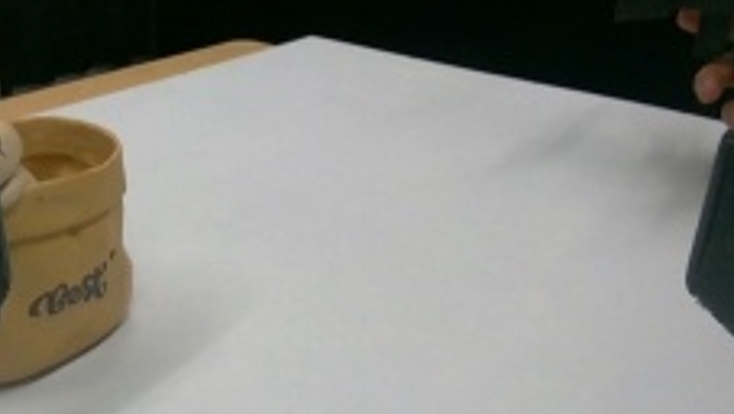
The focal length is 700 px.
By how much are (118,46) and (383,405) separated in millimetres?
2569

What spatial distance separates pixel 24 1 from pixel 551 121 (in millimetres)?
2109

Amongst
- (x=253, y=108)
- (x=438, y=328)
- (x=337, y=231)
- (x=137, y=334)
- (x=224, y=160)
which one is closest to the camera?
(x=137, y=334)

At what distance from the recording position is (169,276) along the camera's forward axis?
32.2cm

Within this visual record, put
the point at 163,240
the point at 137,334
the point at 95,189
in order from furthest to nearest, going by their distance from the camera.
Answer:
1. the point at 163,240
2. the point at 137,334
3. the point at 95,189

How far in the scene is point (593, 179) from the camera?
47.5 cm

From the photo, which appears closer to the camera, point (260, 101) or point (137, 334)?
point (137, 334)

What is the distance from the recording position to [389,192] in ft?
1.409

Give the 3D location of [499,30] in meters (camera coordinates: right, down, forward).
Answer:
(0.192, -0.259, 1.046)

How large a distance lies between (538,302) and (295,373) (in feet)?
0.410

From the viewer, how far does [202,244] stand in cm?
35.2

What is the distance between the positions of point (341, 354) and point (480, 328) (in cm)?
6.6

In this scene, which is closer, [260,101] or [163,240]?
[163,240]

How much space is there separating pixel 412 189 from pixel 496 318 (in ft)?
0.437

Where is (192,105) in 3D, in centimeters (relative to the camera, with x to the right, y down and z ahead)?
(-13.9, -8.1, 54.6)

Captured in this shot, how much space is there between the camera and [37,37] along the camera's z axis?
224.8 cm

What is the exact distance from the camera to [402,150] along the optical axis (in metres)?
0.494

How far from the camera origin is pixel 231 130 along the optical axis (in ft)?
1.638

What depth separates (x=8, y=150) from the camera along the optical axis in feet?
0.691

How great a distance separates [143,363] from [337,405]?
0.076 m

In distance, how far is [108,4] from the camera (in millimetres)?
2443

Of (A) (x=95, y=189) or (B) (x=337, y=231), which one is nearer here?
(A) (x=95, y=189)

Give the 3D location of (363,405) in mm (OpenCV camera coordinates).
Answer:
(-2, 73, 260)
